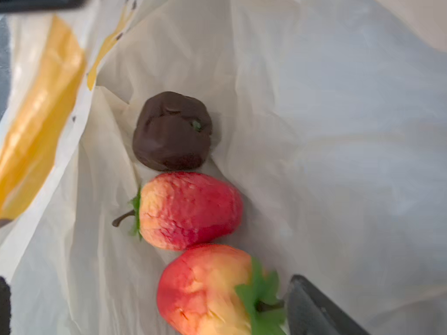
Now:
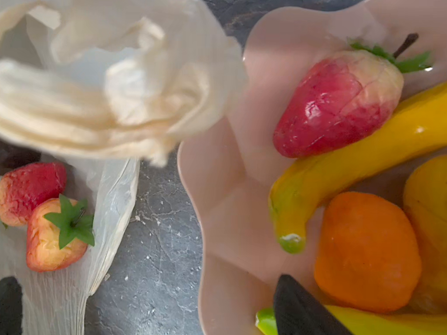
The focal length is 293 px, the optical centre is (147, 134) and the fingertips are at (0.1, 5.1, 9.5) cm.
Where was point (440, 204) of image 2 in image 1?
out of view
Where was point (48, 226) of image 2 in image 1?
[226, 296]
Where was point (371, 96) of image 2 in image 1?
out of view
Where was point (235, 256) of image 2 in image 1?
out of view
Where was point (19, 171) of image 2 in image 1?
[183, 180]
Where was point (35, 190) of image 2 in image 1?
[201, 218]
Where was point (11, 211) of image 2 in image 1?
[161, 232]
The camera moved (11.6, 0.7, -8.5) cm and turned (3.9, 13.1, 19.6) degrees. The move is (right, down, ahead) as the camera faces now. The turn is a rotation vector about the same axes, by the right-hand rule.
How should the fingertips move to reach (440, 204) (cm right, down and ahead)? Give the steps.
Same point in image 1: out of view, so can't triangulate
Depth by eye ~ 14.6 cm
Right of the camera ~ 14.6 cm
Down from the camera ~ 3.3 cm
Offset = (right, down, depth) - fingertips = (14.6, 3.3, 14.6) - (0.1, 5.1, 9.5) = (14.5, -1.8, 5.1) cm
Between the fingers? no
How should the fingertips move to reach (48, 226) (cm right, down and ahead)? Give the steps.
Same point in image 1: (226, 296)
Lens distortion: small
With the camera's turn undone = (226, 296) rotated by (-3.9, -13.1, -19.6) degrees = (212, 288)
Shift in x = 212 - 48 = 164 px
Pixels from centre = 212 - 147 = 65 px
Depth = (focal length * move right - pixels from centre * move ahead) / shift = (293 * 11.6 - 65 * (-8.5)) / 164 = (3398.8 - (-552.5)) / 164 = 3951.3 / 164 = 24.1 cm
Right of the camera ~ -8.2 cm
Down from the camera ~ 7.1 cm
Offset = (right, down, depth) - fingertips = (-8.2, 7.1, 24.1) - (0.1, 5.1, 9.5) = (-8.3, 2.0, 14.6) cm
Between the fingers? no
